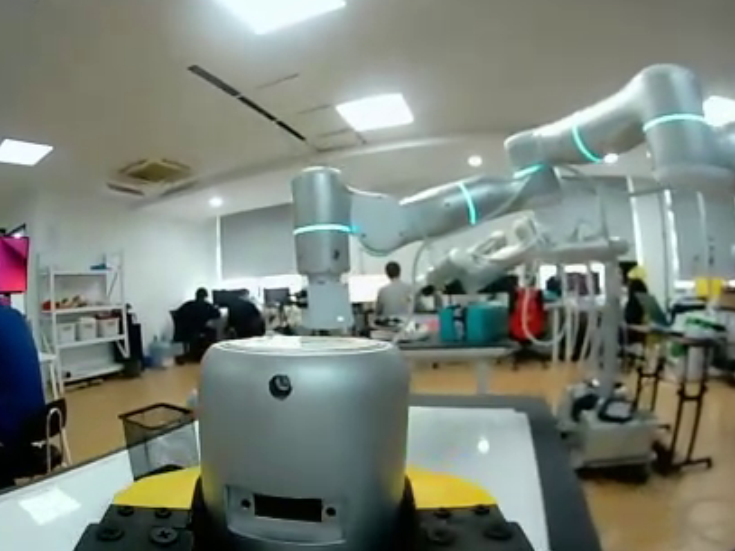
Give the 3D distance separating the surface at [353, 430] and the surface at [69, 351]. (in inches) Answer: 204.4
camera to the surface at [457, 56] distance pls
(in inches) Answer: 97.1
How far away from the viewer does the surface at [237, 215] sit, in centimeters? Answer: 577.5
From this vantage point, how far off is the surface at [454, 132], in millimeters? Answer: 3909
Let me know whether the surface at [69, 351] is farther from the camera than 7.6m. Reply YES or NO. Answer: NO
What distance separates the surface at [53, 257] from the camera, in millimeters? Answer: 3645
